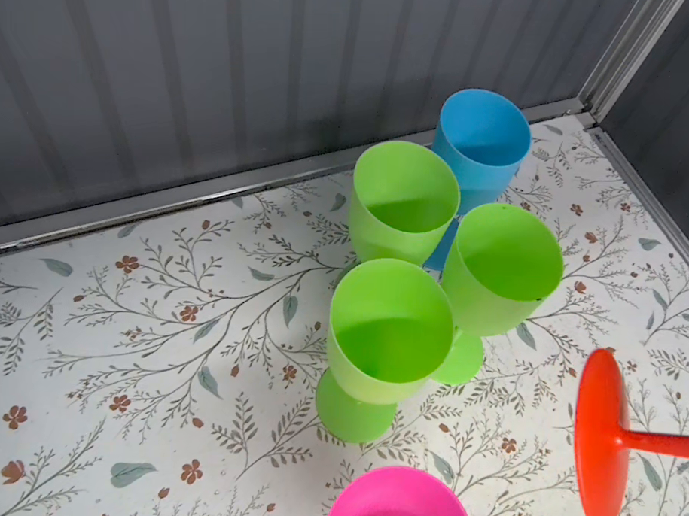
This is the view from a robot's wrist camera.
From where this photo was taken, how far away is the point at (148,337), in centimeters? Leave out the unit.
47.4
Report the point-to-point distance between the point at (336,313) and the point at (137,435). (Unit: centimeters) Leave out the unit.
21.2
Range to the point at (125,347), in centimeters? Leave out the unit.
46.6
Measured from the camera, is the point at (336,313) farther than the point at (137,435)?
No.
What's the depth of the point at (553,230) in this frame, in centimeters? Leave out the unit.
59.4
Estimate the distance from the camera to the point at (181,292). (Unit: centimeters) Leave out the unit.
49.8
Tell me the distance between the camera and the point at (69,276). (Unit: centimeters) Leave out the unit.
49.4
